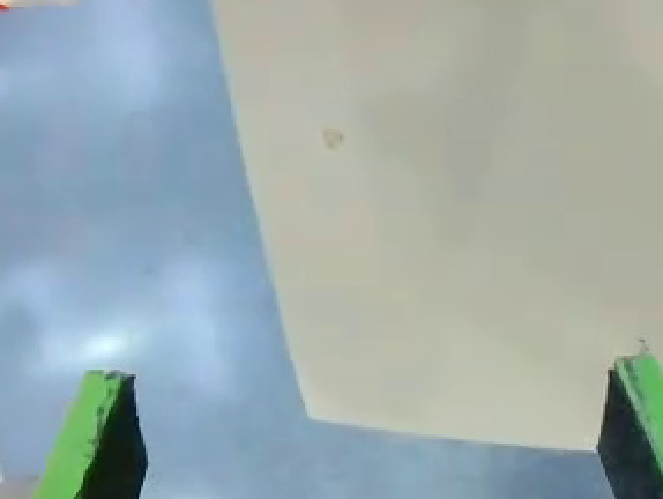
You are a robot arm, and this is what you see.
[request] depth of pixel (611, 329)
Use a full sentence.
[reply] Seen from the camera, pixel (611, 329) lies at a depth of 57.0 cm.
[request] Find the difference in distance from the camera, pixel (51, 86) versus pixel (548, 349). Use a full sentence.
[reply] How much farther pixel (51, 86) is than pixel (548, 349) from the camera: 175.7 cm.
[request] Let me know the depth of pixel (137, 255). Use a full sentence.
[reply] From the lens, pixel (137, 255) is about 233.4 cm away.
[request] Is pixel (347, 40) in excess of 30 cm from the lens?
[reply] yep
[request] I want to know how far pixel (456, 292) is from pixel (511, 15). Use a full sentence.
[reply] Going straight from pixel (456, 292) to pixel (511, 15) covers 21.6 cm.
[request] What distance separates pixel (511, 15) from the camera? Use a full sentence.
[reply] Judging by eye, pixel (511, 15) is 53.9 cm from the camera.
[request] Please tell me the depth of pixel (456, 292) as seen from the camera. Use a full sentence.
[reply] Seen from the camera, pixel (456, 292) lies at a depth of 63.8 cm.
